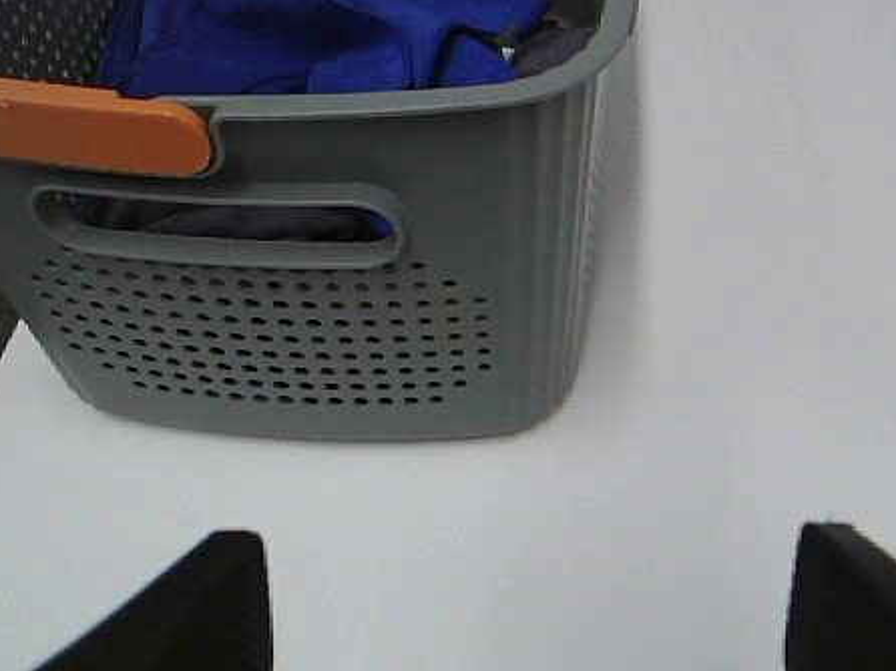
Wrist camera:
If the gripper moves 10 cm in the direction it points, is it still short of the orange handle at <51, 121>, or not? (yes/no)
yes
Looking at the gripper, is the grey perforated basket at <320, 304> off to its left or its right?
left
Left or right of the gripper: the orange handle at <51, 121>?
left
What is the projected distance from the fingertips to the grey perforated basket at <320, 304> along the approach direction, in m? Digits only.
0.232
